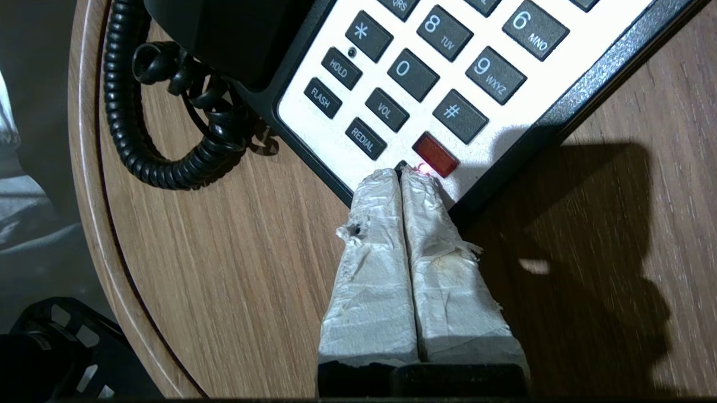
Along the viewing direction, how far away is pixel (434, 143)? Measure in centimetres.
12.6 centimeters
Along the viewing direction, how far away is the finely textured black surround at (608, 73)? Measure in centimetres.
10.1 centimeters
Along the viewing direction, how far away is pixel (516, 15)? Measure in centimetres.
10.8 centimeters
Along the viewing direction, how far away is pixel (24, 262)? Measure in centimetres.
47.2 centimeters
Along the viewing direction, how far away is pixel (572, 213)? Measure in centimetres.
13.7 centimeters
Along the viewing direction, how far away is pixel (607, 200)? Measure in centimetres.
13.2 centimeters
